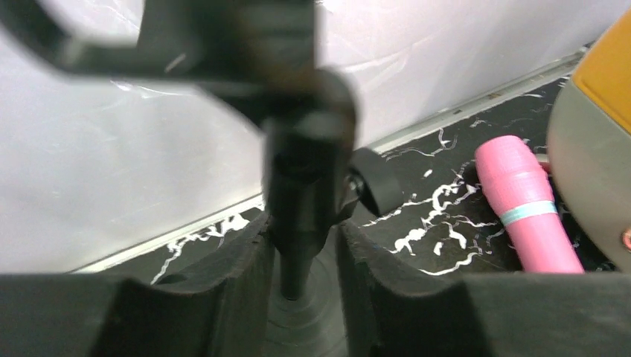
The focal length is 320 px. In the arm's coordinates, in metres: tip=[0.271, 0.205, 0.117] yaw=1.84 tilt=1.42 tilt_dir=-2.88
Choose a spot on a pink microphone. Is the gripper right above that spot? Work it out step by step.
Pink microphone: pixel (511, 174)
Spot straight below the gripper: (304, 219)
Gap right in the image ~ 0.163 m
Gap up in the image ~ 0.070 m
Image right, in the arm's axes = (cos(yaw), sin(yaw)) = (cos(1.84), sin(1.84)) = (-0.266, 0.964)
Image up, in the arm's axes = (-sin(yaw), cos(yaw)) = (-0.964, -0.266)
Move = gap right * image right + gap up * image up = 0.163 * (-0.266, 0.964) + 0.070 * (-0.964, -0.266) = (-0.111, 0.139) m
Goal = tip + move = (0.271, 0.205) + (-0.111, 0.139) = (0.160, 0.344) m
Length of the move = sqrt((-0.111)**2 + 0.139**2) = 0.178 m
Lined up (within 0.02 m)? 0.178 >= 0.02, so no
